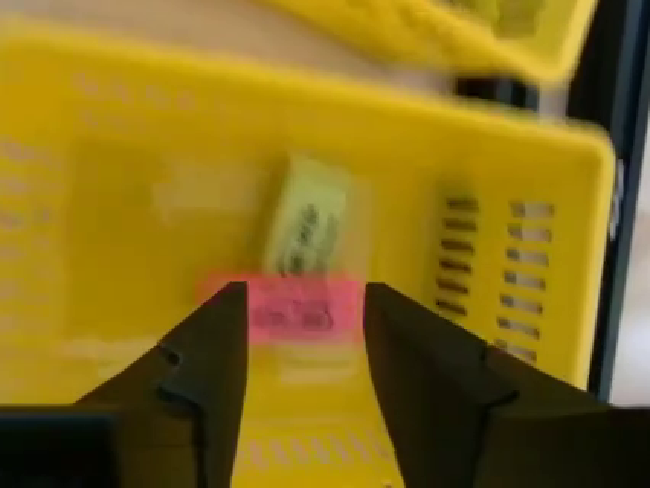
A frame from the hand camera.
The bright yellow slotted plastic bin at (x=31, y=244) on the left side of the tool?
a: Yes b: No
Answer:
a: Yes
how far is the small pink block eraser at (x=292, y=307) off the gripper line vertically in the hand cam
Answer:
down by 0.020 m
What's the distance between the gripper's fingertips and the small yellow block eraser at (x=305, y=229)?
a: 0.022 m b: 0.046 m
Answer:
b: 0.046 m
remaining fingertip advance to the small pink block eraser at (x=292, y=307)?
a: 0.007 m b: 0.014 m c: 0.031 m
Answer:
c: 0.031 m
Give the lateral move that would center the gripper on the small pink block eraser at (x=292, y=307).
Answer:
left by 0.003 m
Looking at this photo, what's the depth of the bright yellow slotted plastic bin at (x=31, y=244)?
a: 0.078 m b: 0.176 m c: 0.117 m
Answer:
c: 0.117 m
